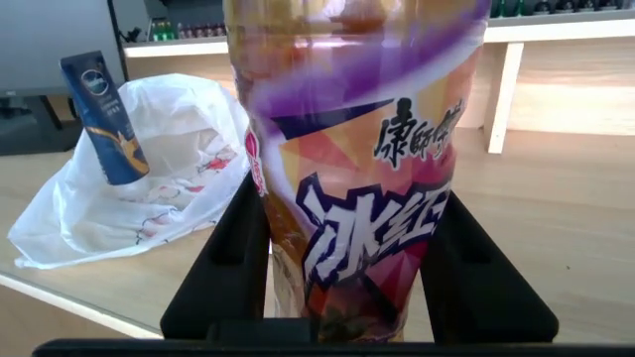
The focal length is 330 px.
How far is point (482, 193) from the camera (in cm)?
39.6
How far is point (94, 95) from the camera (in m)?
0.402
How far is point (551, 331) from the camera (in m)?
0.065
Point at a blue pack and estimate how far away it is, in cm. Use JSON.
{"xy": [104, 118], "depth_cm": 41.0}
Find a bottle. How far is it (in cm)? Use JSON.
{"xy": [358, 170], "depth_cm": 7.0}
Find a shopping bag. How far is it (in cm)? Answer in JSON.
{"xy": [130, 198], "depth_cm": 45.9}
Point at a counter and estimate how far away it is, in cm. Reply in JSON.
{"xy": [556, 218], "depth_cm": 34.4}
